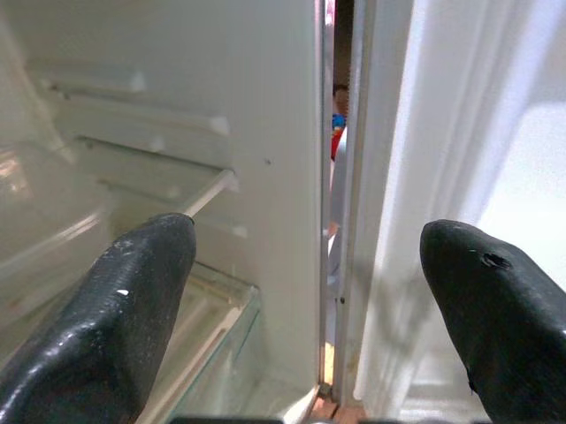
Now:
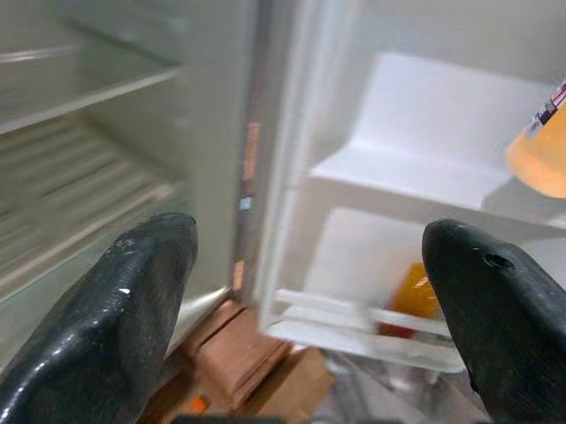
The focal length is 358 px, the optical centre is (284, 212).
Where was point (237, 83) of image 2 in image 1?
[309, 182]
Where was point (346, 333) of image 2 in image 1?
out of view
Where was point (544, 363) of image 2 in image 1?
on the gripper
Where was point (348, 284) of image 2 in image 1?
hidden
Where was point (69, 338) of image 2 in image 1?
on the gripper
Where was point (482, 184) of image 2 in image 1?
out of view
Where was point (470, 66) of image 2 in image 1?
out of view
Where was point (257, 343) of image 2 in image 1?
out of view
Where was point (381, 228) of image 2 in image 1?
hidden
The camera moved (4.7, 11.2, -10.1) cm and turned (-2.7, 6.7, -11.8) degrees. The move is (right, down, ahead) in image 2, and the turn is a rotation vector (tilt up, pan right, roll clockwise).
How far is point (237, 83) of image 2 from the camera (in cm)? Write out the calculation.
Match in image 1: (309, 182)
Lens distortion: small
Corrected for the turn = (309, 182) rotated by (2.7, -6.7, 11.8) degrees = (275, 167)
Shift in y = 167 − 83 = 84 px
Pixels from centre = 167 − 212 = -45 px
Depth = (focal length × move down − pixels from centre × move ahead) / shift = (358 × 11.2 − (-45) × (-10.1)) / 84 = (4009.6 − 454.5) / 84 = 3555.1 / 84 = 42.3 cm
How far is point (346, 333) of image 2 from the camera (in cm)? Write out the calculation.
Match in image 1: out of view, so can't triangulate
Estimated depth ≈ 57.5 cm
